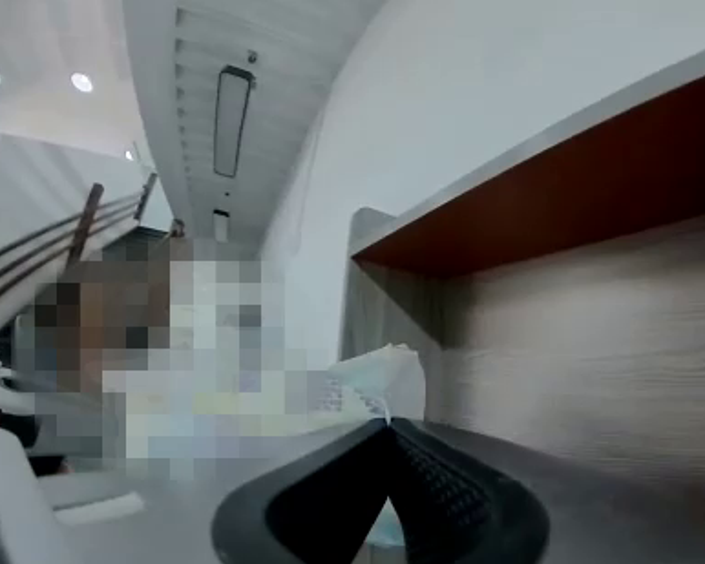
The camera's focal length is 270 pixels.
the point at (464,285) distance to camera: 29.9 cm
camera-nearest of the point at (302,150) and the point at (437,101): The point at (437,101)
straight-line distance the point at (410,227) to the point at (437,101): 39.3 cm
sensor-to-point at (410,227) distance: 20.2 cm
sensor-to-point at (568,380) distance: 17.2 cm
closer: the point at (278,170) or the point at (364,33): The point at (364,33)
